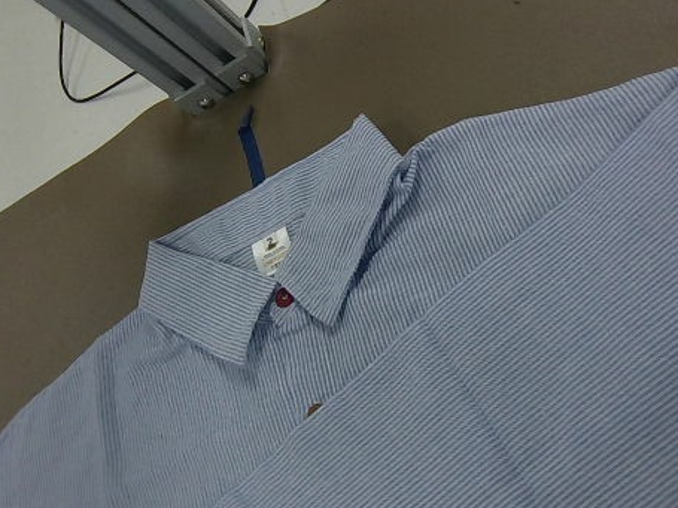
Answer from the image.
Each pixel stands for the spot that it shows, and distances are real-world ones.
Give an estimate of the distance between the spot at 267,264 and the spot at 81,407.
15.8 cm.
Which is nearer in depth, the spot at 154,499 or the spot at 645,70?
The spot at 645,70.
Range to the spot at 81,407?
45.4 cm.
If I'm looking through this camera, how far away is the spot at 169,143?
48.7 cm.
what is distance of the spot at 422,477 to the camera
32.3 cm.
